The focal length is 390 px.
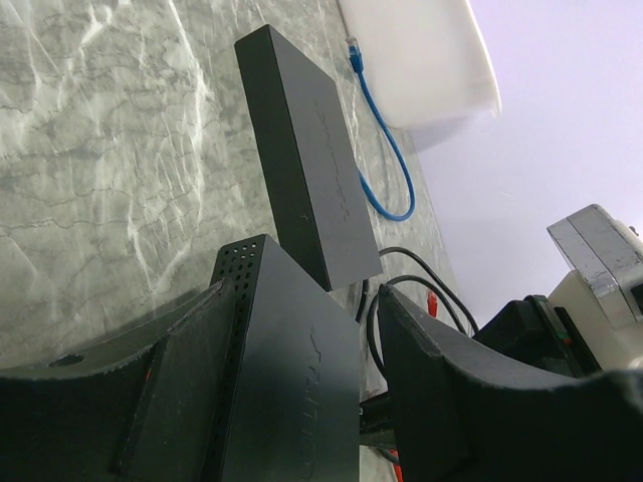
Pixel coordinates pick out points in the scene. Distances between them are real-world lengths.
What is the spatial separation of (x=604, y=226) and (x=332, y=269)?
12.8 cm

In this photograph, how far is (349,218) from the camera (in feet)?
0.864

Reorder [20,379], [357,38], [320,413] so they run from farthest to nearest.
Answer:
1. [357,38]
2. [320,413]
3. [20,379]

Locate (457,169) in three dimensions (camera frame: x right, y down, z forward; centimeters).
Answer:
(27.5, -14.9, 78.4)

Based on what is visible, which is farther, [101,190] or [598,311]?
[598,311]

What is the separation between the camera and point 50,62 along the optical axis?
0.127 meters

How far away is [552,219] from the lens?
74.6 centimetres

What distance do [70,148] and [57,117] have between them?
10mm

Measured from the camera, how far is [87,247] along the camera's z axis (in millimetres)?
123

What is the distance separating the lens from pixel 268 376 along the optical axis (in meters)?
0.138

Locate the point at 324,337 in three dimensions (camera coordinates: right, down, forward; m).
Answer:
(0.002, 0.044, 0.185)

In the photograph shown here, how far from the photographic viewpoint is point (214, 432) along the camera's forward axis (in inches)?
4.58

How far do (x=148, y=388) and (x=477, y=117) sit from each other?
0.796 m

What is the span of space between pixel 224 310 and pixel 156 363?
0.170 ft

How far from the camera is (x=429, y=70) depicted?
0.465 m

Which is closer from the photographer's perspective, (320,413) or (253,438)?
(253,438)

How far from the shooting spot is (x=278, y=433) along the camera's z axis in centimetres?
13.6

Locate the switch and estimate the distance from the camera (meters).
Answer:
(292,391), 0.150 meters
